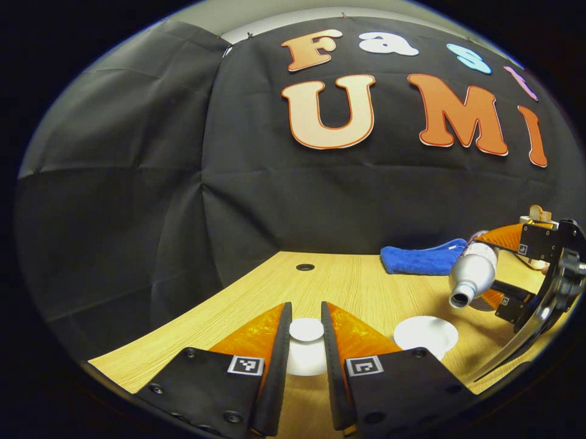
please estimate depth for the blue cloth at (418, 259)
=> 46.6 centimeters.
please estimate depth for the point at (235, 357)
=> 6.1 centimeters.
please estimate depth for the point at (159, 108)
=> 41.4 centimeters.
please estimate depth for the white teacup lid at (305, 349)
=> 8.7 centimeters.
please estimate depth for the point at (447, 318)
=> 21.8 centimeters.
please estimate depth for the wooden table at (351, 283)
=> 44.3 centimeters.
